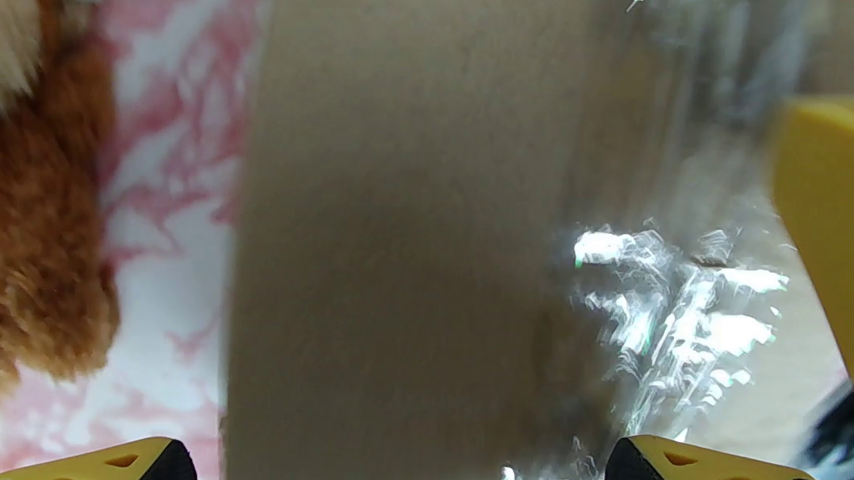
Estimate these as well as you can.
### Please indicate whether the brown teddy bear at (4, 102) is to the right or left of the gripper jaws in the image.
A: right
B: left
B

### which vertical way in the frame should the gripper move to stay clear of the brown teddy bear?
A: up
B: down
B

